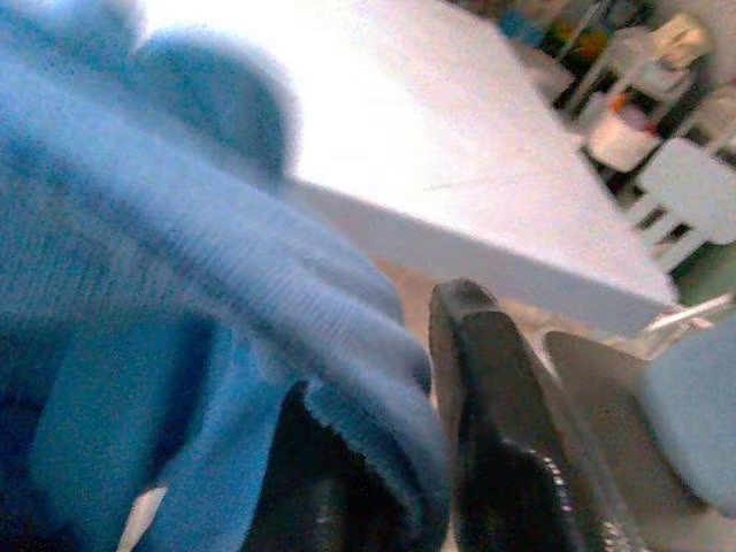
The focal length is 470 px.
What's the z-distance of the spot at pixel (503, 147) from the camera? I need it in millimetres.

440 millimetres

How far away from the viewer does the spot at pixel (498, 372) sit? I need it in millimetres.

65 millimetres

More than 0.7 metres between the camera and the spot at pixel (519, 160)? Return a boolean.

False

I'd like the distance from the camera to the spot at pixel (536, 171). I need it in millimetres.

429 millimetres

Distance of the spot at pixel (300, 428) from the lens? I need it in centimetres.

6.1 centimetres

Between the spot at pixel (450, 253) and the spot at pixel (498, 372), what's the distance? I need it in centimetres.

24.6 centimetres

